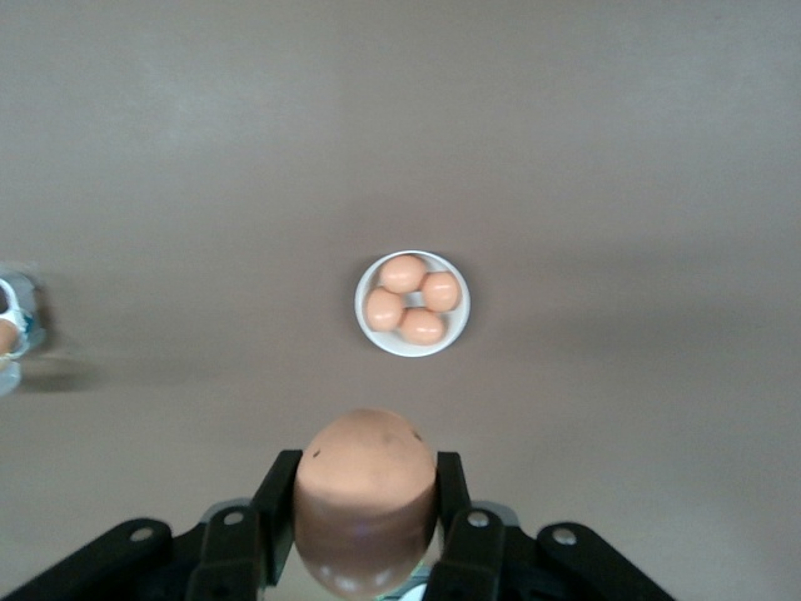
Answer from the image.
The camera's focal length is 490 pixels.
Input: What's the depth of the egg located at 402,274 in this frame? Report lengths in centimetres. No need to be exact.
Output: ~50 centimetres
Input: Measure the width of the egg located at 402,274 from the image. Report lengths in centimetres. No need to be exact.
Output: ~5 centimetres
